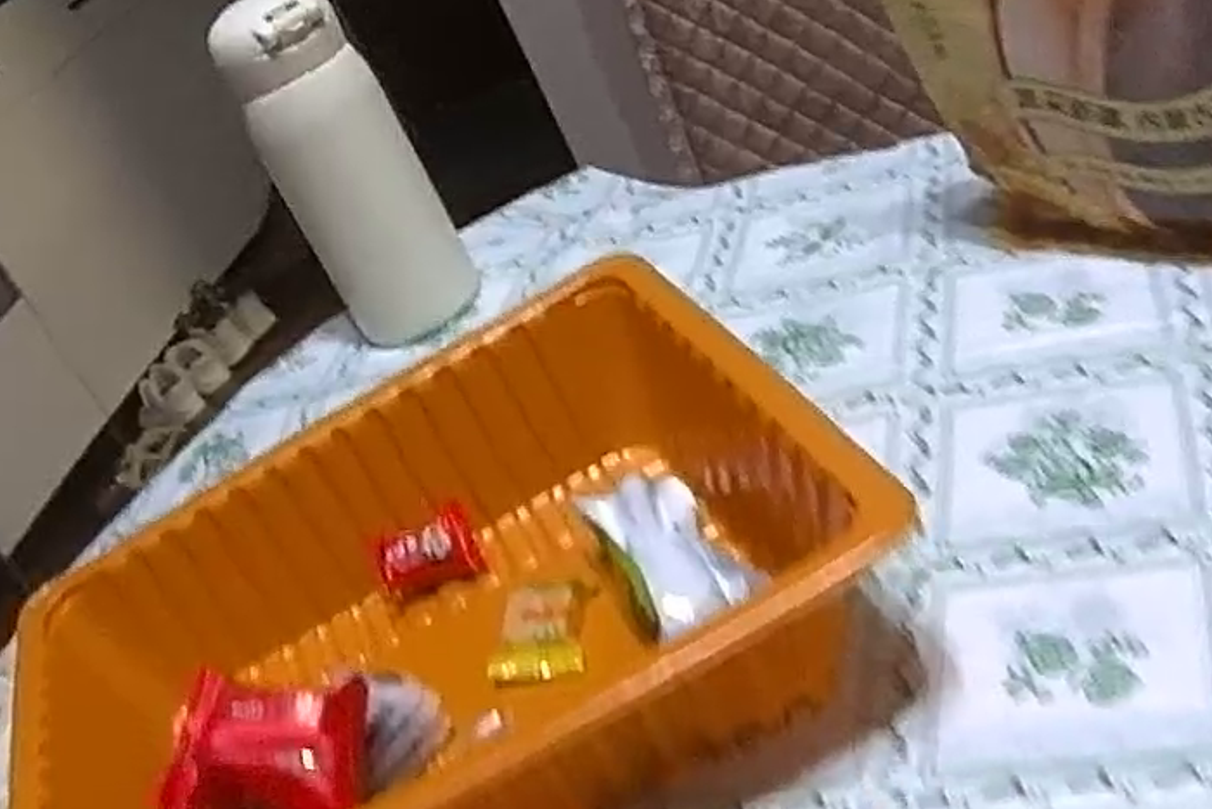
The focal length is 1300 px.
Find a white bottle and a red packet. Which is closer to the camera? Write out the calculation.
White bottle: at (352, 167), depth ≈ 58.9 cm
Red packet: at (274, 747), depth ≈ 36.9 cm
Compare the depths: 36.9 < 58.9
Answer: red packet
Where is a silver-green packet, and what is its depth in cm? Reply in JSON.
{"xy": [664, 548], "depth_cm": 40.4}
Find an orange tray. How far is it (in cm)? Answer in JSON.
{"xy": [733, 366], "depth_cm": 39.1}
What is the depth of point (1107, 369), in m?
0.413
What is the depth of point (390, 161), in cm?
59.8
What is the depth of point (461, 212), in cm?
272.1
